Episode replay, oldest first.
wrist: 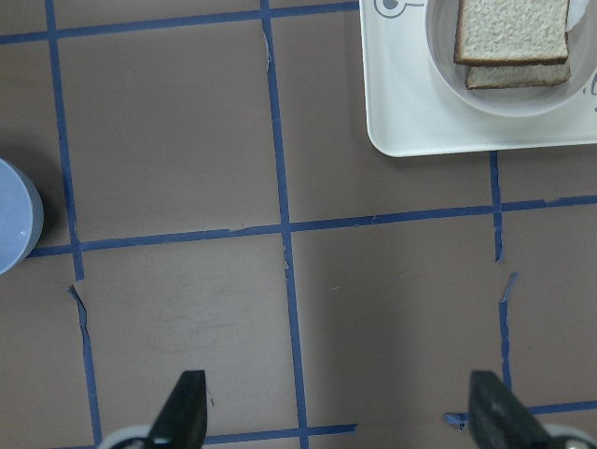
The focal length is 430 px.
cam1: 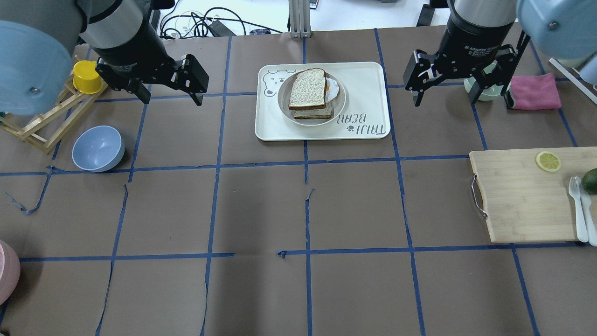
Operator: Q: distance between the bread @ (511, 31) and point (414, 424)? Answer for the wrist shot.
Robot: Around 43.9 centimetres
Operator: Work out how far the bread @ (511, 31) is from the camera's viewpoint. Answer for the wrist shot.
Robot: Around 44.0 centimetres
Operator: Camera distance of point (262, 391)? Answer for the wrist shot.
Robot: Around 50.1 centimetres
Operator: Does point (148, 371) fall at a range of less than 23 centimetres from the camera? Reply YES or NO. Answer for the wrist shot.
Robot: NO
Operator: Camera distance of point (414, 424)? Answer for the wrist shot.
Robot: Around 50.0 centimetres
